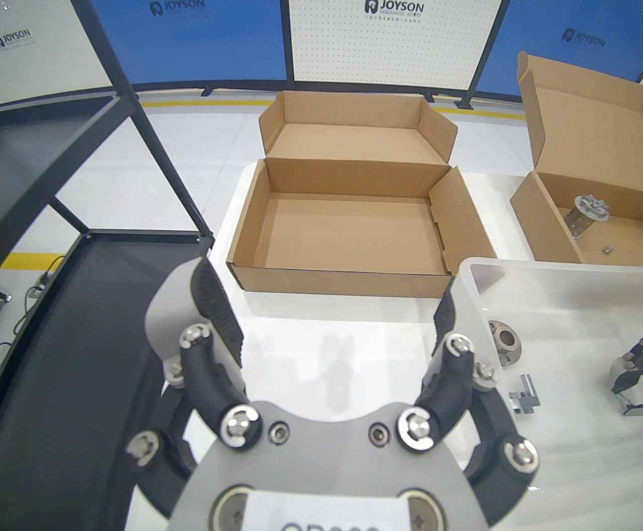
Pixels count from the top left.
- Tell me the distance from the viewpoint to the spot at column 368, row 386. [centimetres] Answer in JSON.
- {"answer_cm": 26.3}
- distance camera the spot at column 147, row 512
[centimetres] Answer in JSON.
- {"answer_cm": 20.0}
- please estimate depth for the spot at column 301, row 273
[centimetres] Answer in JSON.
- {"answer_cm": 27.7}
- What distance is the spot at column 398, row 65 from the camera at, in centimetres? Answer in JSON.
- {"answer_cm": 144.5}
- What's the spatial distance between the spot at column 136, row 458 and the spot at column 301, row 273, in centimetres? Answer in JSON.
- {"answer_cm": 21.9}
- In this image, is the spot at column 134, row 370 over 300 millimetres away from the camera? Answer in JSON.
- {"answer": true}
